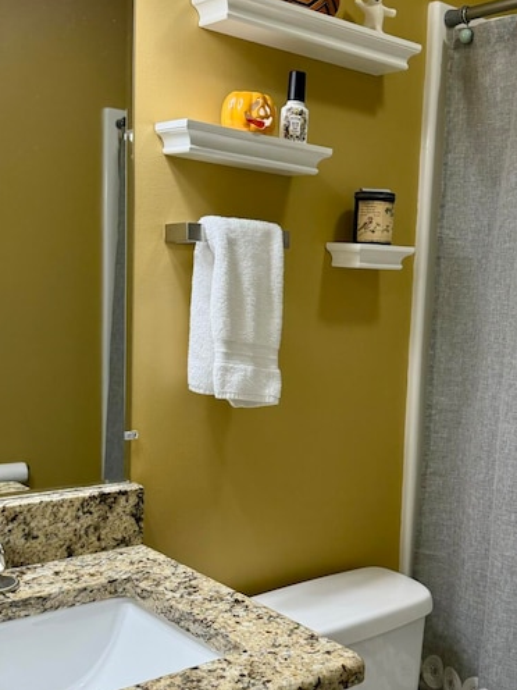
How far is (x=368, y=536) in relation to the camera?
1847 mm

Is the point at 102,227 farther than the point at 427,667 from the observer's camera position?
No

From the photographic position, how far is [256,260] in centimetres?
143

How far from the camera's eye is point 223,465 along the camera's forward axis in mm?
1565

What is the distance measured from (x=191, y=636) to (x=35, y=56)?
861mm

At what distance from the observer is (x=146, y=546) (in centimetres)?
145

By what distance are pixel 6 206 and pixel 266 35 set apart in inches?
21.1

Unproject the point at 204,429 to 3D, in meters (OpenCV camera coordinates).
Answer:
(-0.09, 0.15, 1.53)

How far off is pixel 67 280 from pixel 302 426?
569mm

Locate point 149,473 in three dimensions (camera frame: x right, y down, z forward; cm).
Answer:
(-18, 22, 146)

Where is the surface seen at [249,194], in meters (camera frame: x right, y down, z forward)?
(-0.01, -0.27, 1.55)

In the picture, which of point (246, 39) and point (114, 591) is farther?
point (246, 39)

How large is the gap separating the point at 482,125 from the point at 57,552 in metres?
1.19

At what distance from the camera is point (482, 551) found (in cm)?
176

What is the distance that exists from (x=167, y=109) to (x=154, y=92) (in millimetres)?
32

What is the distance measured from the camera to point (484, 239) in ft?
5.85

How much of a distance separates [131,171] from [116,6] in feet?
0.82

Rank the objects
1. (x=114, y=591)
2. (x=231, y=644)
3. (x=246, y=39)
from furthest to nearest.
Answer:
(x=246, y=39), (x=114, y=591), (x=231, y=644)

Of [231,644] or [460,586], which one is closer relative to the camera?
[231,644]

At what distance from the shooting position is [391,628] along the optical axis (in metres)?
1.58

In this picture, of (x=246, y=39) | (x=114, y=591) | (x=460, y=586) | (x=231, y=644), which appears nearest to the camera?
(x=231, y=644)

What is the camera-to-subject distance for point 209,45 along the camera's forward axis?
1.48m

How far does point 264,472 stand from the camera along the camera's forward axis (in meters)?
1.63
